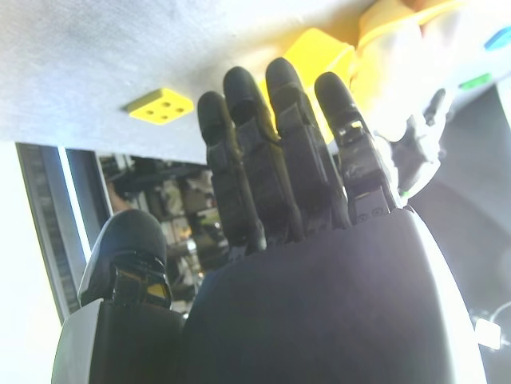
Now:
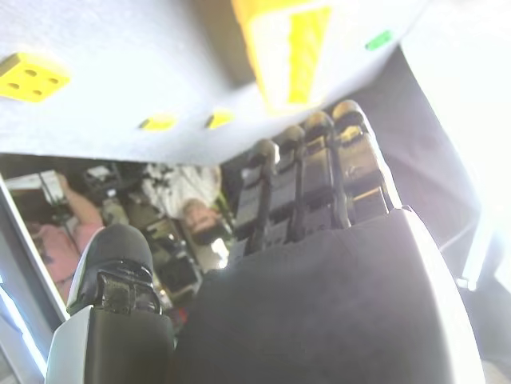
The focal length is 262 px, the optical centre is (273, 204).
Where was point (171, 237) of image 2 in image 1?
[217, 225]
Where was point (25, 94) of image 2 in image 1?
[155, 118]
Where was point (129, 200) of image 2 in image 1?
[186, 184]
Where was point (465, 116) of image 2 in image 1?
out of view
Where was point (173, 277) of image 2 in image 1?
[212, 263]
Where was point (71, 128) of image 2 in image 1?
[175, 140]
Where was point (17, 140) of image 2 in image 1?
[133, 146]
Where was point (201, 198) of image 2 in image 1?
hidden
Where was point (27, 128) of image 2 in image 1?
[143, 138]
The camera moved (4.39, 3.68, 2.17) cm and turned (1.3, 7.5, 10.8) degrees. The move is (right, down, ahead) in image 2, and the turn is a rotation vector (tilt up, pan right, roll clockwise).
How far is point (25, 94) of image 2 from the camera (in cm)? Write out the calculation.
In image 1: (155, 118)
Lens distortion: too large to triangulate
Depth by eye ≈ 19.4 cm
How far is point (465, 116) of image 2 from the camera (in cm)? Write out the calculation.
In image 1: out of view, so can't triangulate
Depth by eye ≈ 46.5 cm
